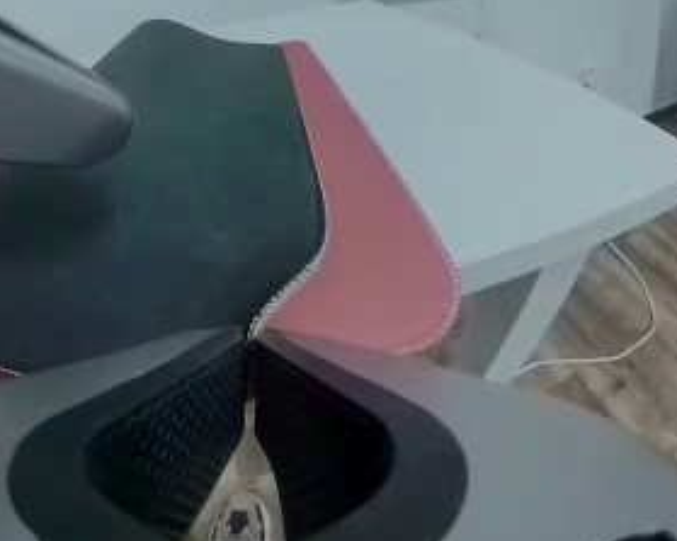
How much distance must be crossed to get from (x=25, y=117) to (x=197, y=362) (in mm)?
74

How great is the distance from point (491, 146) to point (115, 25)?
0.78m

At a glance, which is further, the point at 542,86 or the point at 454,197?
the point at 542,86

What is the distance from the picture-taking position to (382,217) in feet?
0.56

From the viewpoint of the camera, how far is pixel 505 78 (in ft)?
0.88

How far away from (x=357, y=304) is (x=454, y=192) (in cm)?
8.2

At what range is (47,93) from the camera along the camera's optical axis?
0.204 feet

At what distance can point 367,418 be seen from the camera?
0.08 metres

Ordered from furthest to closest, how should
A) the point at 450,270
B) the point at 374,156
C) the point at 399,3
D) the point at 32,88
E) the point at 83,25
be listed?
the point at 399,3 → the point at 83,25 → the point at 374,156 → the point at 450,270 → the point at 32,88

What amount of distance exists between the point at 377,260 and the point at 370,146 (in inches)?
3.50

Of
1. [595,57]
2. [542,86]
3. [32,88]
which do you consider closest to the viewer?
[32,88]

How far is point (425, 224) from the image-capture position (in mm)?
165

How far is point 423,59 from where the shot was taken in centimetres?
31.2

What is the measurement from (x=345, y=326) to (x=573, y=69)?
4.794 feet

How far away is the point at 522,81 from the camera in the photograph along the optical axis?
264 millimetres

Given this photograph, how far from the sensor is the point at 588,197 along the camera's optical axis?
0.17 metres

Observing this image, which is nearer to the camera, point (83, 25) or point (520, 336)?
point (520, 336)

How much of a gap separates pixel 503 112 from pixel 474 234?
12.6cm

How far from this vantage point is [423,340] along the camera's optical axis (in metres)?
0.13

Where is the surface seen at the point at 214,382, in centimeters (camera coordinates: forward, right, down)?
(9.8, -3.2, 3.1)

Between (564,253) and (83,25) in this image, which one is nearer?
(564,253)

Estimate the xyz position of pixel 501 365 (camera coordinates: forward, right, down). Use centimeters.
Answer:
(35.7, 15.2, 9.3)

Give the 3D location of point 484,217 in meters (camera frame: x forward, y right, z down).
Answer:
(0.168, 0.067, -0.022)
